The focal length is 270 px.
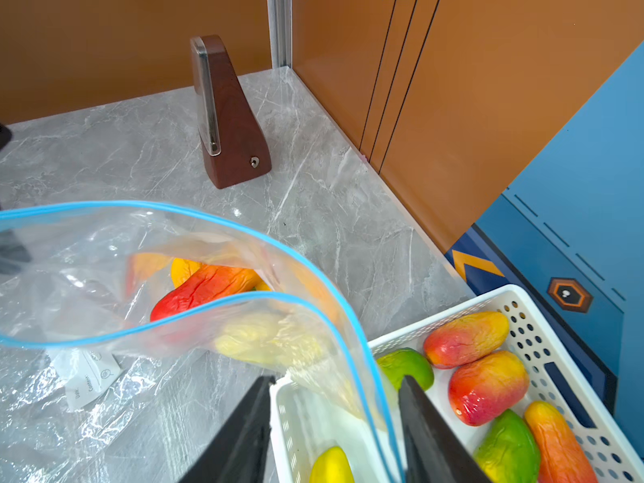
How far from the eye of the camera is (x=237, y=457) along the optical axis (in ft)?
0.218

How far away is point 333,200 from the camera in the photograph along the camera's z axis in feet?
1.632

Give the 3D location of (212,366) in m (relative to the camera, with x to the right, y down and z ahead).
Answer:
(-0.137, 0.147, 0.354)

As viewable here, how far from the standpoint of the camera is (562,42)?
23.9 centimetres

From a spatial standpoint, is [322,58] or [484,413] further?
[322,58]

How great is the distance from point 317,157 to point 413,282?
0.962ft

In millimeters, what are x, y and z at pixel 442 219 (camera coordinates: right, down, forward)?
(211, -37, 460)

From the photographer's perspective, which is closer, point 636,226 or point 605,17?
point 605,17

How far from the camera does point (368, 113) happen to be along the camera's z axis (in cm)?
52.1

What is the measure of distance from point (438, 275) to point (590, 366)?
211 millimetres

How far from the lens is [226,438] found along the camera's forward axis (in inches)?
2.74

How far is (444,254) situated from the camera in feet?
1.600

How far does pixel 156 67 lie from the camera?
60.7cm

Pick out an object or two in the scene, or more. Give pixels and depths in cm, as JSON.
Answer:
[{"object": "brown metronome", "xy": [230, 121], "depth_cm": 41.3}, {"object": "white basket", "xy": [543, 335], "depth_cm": 32.6}]

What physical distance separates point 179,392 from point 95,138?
0.464 meters

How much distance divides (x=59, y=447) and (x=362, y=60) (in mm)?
642

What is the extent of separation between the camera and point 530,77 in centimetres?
27.1

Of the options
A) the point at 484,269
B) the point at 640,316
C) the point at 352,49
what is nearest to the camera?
the point at 640,316
